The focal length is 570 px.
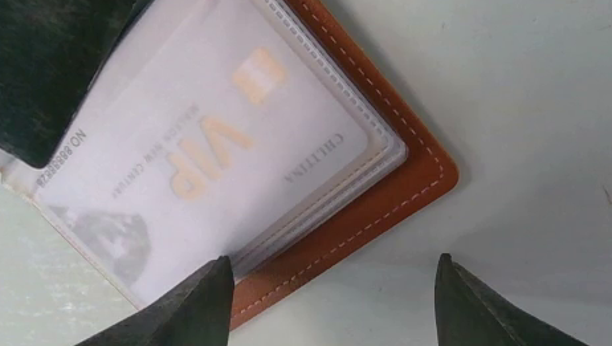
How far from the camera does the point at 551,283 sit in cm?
14.2

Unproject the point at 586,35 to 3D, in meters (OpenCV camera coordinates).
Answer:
(0.058, -0.029, 0.117)

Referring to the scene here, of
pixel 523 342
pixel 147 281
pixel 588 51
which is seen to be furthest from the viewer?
pixel 147 281

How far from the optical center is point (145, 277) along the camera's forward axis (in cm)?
16.0

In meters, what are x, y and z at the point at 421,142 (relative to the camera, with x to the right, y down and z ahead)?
(0.027, -0.007, 0.132)

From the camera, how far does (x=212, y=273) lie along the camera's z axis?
12.8 centimetres

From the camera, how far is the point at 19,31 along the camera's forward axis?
133 mm

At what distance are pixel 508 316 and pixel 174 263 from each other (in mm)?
91

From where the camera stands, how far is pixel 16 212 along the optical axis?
0.178m

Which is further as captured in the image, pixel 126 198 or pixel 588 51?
pixel 126 198

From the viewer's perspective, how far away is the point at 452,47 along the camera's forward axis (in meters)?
0.125

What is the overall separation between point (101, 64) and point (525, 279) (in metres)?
0.116

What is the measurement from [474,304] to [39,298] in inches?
5.87

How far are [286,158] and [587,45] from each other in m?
0.069

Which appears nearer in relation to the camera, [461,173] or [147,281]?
[461,173]

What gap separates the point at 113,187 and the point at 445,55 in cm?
8.9

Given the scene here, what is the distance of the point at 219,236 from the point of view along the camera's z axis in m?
0.147

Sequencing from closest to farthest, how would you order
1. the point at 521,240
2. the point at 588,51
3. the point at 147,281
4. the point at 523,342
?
the point at 523,342
the point at 588,51
the point at 521,240
the point at 147,281

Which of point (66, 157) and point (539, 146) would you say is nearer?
point (539, 146)

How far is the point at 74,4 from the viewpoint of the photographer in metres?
0.127

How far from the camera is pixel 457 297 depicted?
0.388 ft

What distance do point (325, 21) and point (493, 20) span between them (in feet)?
0.117

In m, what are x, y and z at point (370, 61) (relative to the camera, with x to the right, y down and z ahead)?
(0.015, -0.025, 0.129)
